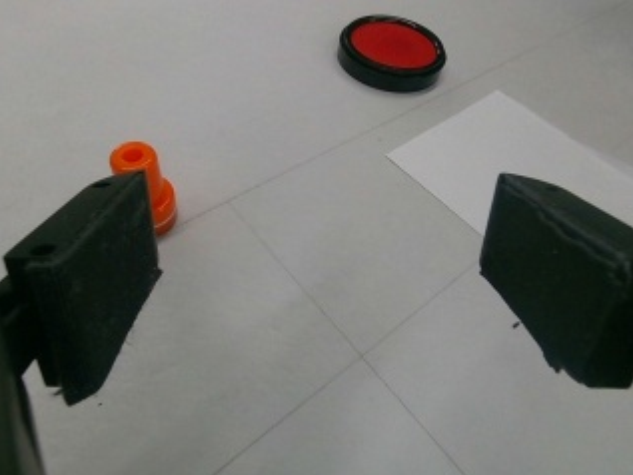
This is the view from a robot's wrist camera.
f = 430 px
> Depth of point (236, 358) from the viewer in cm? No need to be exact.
16cm
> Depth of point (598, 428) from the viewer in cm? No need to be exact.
16cm
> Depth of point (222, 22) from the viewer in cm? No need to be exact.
29cm
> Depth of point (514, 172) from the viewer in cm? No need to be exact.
24cm
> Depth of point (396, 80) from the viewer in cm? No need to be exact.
26cm
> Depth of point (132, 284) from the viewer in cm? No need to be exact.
9cm
